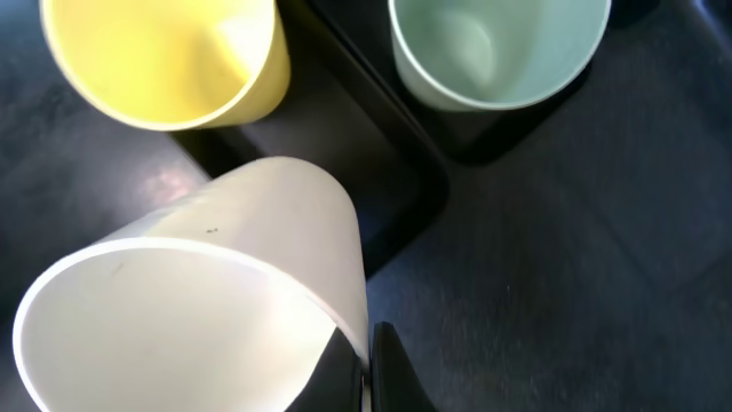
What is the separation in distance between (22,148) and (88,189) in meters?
0.042

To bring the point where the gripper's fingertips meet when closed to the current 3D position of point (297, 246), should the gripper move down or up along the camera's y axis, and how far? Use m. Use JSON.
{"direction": "up", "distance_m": 0.026}

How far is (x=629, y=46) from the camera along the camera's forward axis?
0.214 metres

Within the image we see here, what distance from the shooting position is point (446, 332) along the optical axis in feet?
0.764

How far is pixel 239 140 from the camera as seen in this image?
21.5cm

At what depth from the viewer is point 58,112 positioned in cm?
21.1

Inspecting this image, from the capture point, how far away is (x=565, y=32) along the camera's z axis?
15.1 centimetres

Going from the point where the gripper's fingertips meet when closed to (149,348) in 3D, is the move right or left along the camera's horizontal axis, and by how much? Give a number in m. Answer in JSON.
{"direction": "left", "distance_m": 0.060}

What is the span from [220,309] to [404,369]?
72 millimetres

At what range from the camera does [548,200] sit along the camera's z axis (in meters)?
0.225

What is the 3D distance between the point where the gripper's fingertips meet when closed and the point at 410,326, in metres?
0.142

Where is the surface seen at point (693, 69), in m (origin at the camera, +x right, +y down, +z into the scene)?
(0.191, -0.081, 0.215)

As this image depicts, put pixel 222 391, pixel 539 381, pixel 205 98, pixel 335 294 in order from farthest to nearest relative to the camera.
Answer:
pixel 539 381, pixel 205 98, pixel 222 391, pixel 335 294

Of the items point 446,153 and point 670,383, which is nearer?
point 446,153

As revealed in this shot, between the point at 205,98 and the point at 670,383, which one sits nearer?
the point at 205,98

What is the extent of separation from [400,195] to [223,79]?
0.119 meters

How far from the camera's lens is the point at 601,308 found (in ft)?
0.767

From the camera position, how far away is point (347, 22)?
0.688ft

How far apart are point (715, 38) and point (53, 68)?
1.235ft

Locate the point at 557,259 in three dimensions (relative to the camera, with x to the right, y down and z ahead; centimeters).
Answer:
(11.9, 3.0, 22.9)

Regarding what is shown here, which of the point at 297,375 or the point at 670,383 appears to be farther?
the point at 670,383

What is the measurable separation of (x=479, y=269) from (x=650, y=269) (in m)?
0.108

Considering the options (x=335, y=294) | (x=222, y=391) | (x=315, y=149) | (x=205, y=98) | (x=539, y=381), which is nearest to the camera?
(x=335, y=294)

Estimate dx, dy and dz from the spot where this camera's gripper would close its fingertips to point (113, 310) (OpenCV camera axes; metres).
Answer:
(-0.066, -0.008, 0.001)

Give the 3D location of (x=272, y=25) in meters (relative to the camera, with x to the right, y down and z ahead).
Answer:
(-0.032, -0.065, 0.131)

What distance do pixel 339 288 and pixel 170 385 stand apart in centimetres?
6.2

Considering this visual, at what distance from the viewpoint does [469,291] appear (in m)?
0.230
